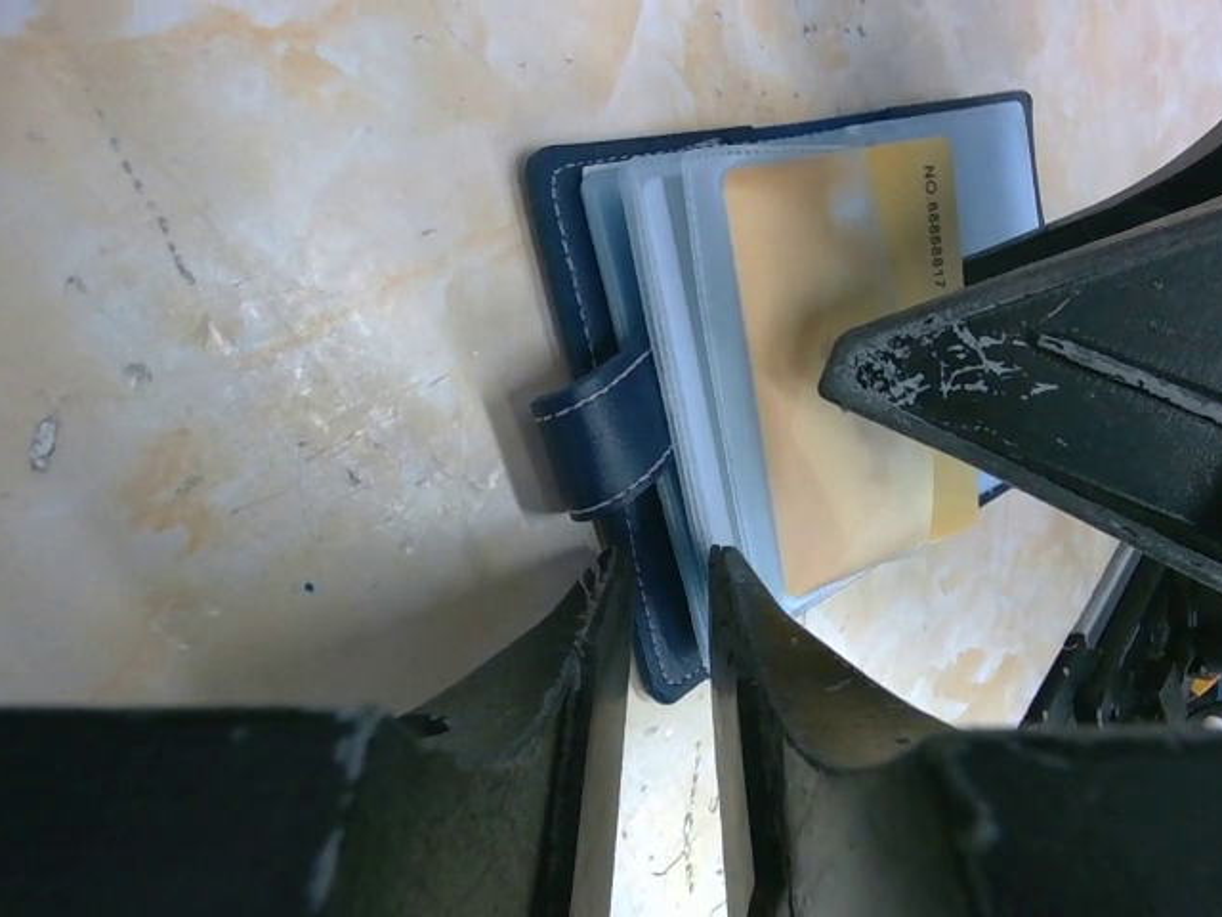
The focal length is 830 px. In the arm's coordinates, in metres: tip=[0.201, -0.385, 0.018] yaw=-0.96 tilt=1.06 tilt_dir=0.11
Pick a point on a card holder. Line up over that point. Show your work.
Card holder: pixel (577, 230)
Spot straight below the gripper: (654, 564)
Gap right in the image ≈ -0.018 m
Gap up in the image ≈ 0.058 m
Image right, in the arm's axes = (cos(yaw), sin(yaw)) = (cos(-0.96), sin(-0.96)) = (0.574, -0.819)
Image up, in the arm's axes = (-sin(yaw), cos(yaw)) = (0.819, 0.574)
Move = gap right * image right + gap up * image up = -0.018 * (0.574, -0.819) + 0.058 * (0.819, 0.574) = (0.037, 0.048) m
New position = tip + move = (0.201, -0.385) + (0.037, 0.048) = (0.238, -0.337) m
Length of the move = sqrt(0.037^2 + 0.048^2) = 0.061 m
Lined up before moving (within 0.02 m)? 0.061 >= 0.02, so no
